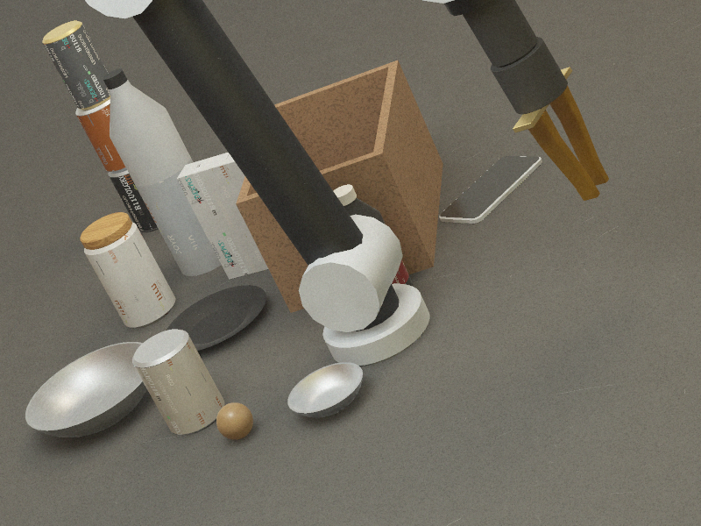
| the surface at (x=398, y=188) depth estimate | 2.0 m. |
| the can at pixel (x=78, y=64) depth (from camera) | 2.4 m. |
| distance from camera to the surface at (x=121, y=286) | 2.2 m. |
| dist the bowl at pixel (x=326, y=390) to the can at pixel (x=78, y=64) | 0.8 m. |
| camera depth of the plate at pixel (x=220, y=315) | 2.2 m. |
